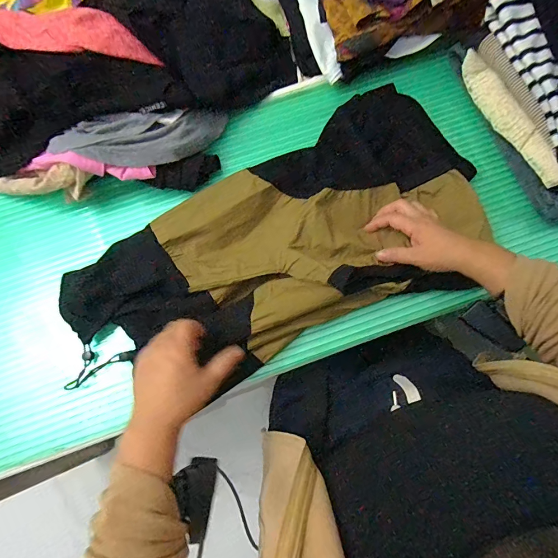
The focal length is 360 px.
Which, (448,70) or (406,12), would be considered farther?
(448,70)

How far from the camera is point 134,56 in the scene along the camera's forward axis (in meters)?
0.522

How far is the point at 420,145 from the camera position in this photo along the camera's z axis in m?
0.520

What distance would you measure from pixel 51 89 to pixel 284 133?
32.6cm

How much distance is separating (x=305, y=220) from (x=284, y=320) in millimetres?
138

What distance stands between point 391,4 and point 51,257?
611mm

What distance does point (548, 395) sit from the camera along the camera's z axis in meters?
0.251

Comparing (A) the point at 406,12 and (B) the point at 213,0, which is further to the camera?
(B) the point at 213,0

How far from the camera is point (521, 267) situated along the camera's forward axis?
38.8 cm

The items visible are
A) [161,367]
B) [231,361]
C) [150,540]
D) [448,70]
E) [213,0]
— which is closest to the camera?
[150,540]

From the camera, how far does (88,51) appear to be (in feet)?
1.654

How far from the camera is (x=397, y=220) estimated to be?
467 millimetres

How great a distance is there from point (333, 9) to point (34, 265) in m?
0.576

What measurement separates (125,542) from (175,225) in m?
0.352

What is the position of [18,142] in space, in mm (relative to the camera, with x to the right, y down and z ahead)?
(-370, -194, 532)

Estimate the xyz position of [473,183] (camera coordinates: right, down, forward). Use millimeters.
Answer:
(314, -154, 572)

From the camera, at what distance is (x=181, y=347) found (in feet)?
1.284

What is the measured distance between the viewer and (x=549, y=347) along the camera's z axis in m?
0.368

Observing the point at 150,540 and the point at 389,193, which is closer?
the point at 150,540

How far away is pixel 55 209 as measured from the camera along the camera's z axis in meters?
0.556

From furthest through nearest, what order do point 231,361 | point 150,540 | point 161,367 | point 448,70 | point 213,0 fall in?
point 213,0
point 448,70
point 231,361
point 161,367
point 150,540

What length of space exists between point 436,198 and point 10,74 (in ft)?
1.961

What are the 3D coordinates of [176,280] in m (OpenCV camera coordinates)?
(-0.138, 0.001, 0.495)
